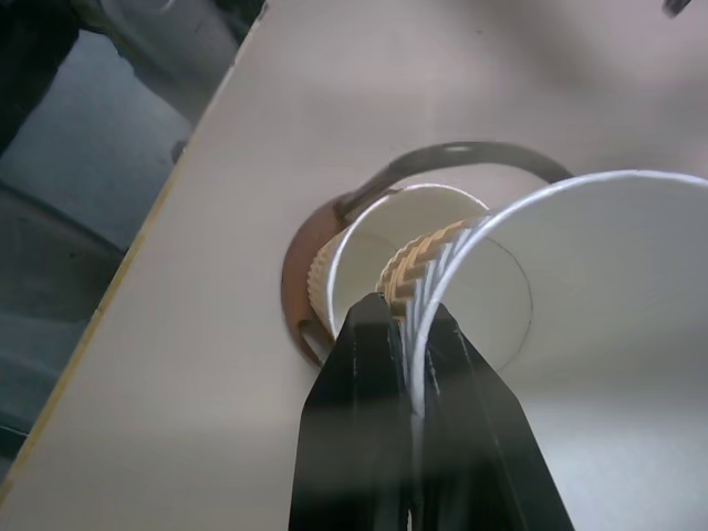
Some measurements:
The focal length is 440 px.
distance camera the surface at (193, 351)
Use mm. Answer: 232 mm, roughly.
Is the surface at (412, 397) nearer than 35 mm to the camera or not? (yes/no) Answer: No.
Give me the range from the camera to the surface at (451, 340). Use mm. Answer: Looks like 68 mm.
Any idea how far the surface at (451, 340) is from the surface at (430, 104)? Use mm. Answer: approx 222 mm
